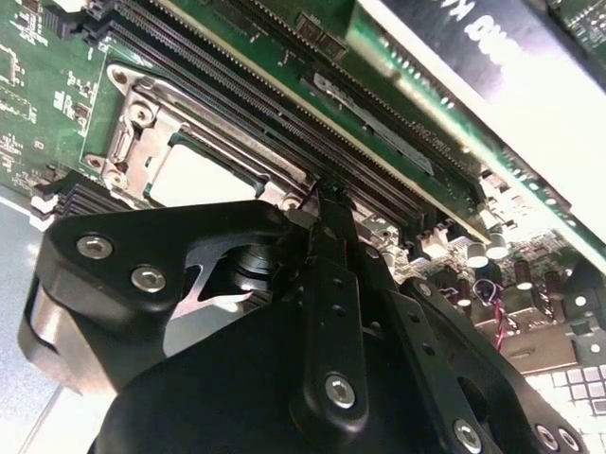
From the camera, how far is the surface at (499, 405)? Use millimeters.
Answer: Close to 84 millimeters.
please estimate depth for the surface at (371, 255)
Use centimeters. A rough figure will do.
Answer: It's roughly 12 centimeters from the lens.
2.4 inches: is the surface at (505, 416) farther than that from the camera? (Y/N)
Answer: Y
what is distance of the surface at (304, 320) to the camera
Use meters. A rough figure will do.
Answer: It's 0.08 meters away.
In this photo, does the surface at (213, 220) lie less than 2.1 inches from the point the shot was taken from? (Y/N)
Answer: N
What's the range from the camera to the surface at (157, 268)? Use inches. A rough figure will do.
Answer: 3 inches, roughly.
